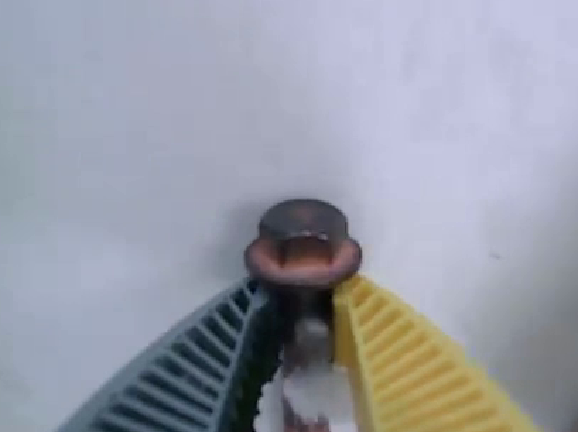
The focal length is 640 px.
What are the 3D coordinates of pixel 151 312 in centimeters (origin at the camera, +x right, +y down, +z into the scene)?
(-2.7, 1.9, 13.0)

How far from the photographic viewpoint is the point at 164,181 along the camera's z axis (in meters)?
0.119

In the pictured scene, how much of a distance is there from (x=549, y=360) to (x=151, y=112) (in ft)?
0.300

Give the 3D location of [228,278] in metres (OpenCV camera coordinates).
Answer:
(-0.012, 0.012, 0.126)

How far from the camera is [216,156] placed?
11.6cm

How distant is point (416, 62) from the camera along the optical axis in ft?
0.351

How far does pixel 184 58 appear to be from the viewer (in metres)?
0.110

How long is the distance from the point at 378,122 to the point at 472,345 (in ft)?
0.165

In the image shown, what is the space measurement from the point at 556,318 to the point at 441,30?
61 millimetres

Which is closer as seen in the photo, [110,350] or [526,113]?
[526,113]

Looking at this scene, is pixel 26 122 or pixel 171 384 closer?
pixel 171 384

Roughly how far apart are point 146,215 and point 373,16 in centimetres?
5.5

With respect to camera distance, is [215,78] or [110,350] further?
[110,350]

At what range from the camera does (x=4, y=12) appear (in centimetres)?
10.9

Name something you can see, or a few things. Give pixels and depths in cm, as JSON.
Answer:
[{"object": "copper bolt", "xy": [303, 247], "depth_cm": 11.0}]

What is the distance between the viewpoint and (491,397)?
9.0cm

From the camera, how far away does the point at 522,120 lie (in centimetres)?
10.9

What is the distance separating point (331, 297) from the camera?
0.114 m
